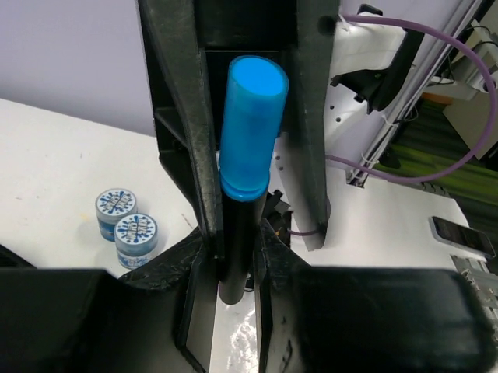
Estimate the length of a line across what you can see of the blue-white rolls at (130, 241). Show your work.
Physical span ≈ 6.1 cm
Edges: (115, 241), (157, 241)
Span in the image = 157 − 115 = 42 px
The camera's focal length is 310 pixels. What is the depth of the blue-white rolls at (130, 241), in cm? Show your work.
Distance = focal length × physical span ÷ span in the image = 310 × 6.1 ÷ 42 = 45.0 cm
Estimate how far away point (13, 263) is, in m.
0.41
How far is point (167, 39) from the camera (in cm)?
10.6
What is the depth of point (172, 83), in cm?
10.5
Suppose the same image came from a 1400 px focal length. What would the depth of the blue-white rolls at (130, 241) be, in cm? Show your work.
Distance = focal length × physical span ÷ span in the image = 1400 × 6.1 ÷ 42 = 203.3 cm
